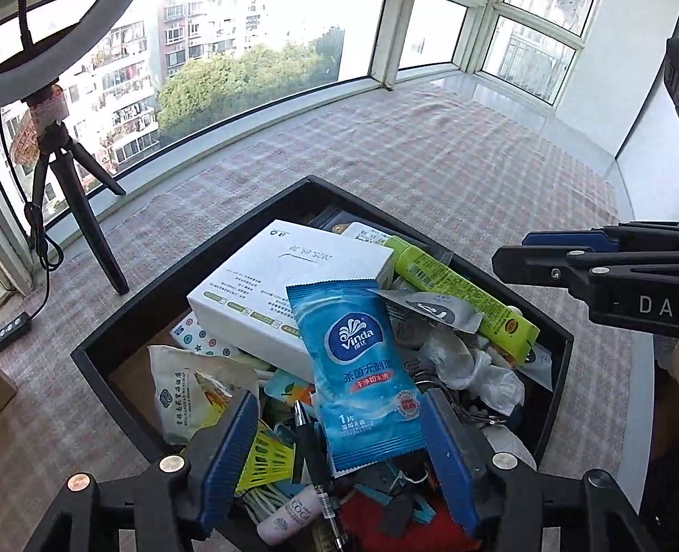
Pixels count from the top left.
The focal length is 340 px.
Prompt: Please identify which of the black tray at (96, 373) and the tripod at (68, 195) is nearest the camera.
Response: the black tray

Prompt: Please identify which of the point at (264, 328) and the green tube at (462, 290) is nearest the camera.
Response: the point at (264, 328)

Prompt: Please identify which of the blue Vinda wipe packet at (359, 373) and the grey sachet at (429, 310) is nearest the camera.
Response: the blue Vinda wipe packet

Prompt: Please identify which of the point at (430, 247) and the point at (569, 123) is nearest the camera.
Response: the point at (430, 247)

Prompt: Please identify which of the point at (512, 354) and the point at (239, 182) is nearest the camera.
Response: the point at (512, 354)

Prompt: Please identify which of the point at (406, 64) and the point at (323, 243) is nearest the camera.
Response: the point at (323, 243)

